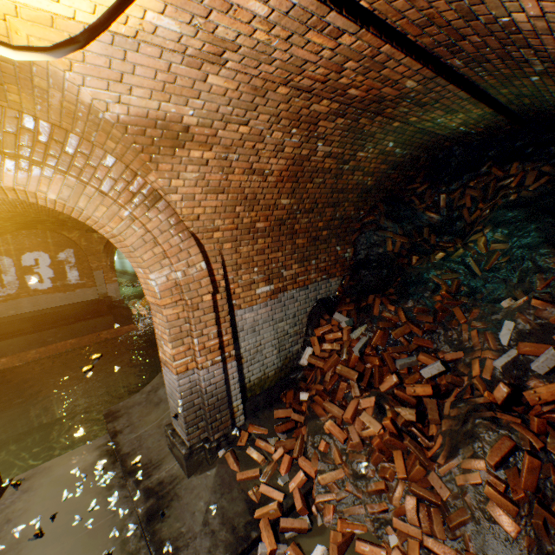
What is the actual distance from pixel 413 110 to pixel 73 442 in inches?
668

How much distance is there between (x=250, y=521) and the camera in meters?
3.28

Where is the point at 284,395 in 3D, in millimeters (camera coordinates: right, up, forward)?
(134, -2148, 5035)

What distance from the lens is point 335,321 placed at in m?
4.99

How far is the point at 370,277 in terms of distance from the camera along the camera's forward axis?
5.67m

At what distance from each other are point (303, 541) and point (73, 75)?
488cm

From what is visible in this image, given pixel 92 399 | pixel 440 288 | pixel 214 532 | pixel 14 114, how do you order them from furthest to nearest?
pixel 92 399, pixel 440 288, pixel 214 532, pixel 14 114

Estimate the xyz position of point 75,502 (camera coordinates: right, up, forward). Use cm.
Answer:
(-287, -320, 395)

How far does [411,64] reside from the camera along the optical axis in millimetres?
2391

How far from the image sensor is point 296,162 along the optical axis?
3.97 metres

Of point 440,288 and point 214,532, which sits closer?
point 214,532

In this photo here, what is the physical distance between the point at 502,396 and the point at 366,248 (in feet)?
11.6

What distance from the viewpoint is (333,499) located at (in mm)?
3381

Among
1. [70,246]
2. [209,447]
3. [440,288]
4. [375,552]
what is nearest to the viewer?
[375,552]

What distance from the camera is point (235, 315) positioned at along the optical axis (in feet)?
14.7

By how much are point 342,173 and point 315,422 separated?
13.2 ft

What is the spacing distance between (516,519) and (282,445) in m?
2.68

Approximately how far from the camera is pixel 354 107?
3.13m

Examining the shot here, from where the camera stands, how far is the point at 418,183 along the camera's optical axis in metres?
6.18

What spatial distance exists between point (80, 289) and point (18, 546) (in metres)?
14.4

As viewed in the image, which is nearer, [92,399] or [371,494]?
[371,494]

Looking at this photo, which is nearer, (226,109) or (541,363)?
(226,109)

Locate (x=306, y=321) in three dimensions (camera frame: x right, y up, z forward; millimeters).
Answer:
(579, -874, 5535)
